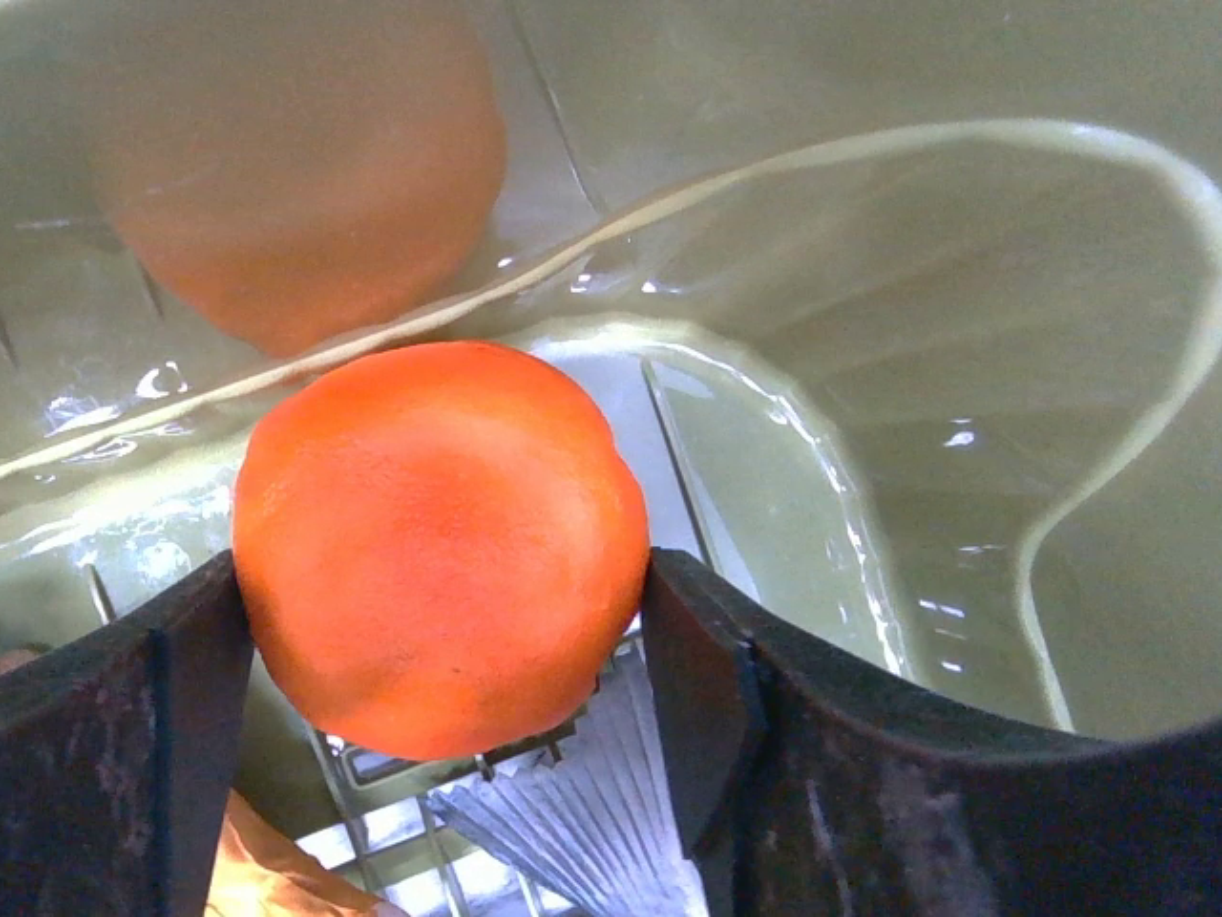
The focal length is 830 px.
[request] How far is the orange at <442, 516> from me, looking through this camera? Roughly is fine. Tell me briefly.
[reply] It's 5 inches away.
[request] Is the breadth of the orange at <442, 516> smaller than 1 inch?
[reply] no
